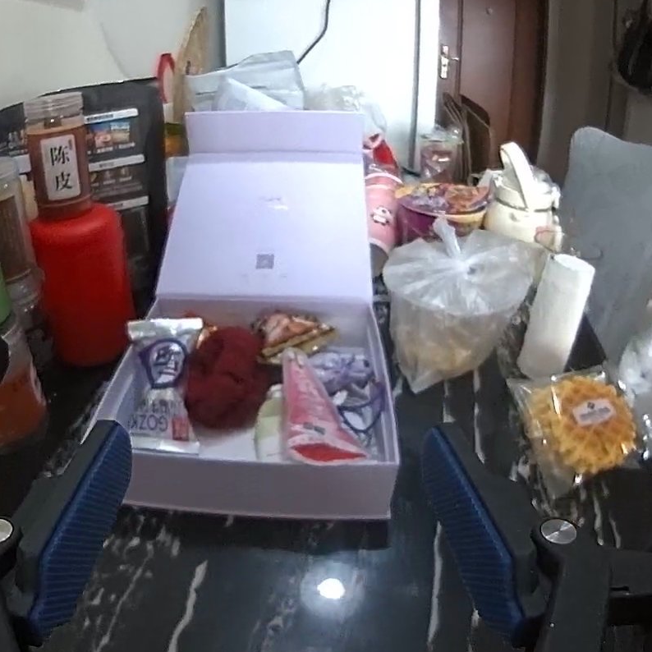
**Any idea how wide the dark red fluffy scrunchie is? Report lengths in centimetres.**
7.0 cm

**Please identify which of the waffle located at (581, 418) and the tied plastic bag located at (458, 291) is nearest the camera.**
the waffle

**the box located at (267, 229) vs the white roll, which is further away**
the box

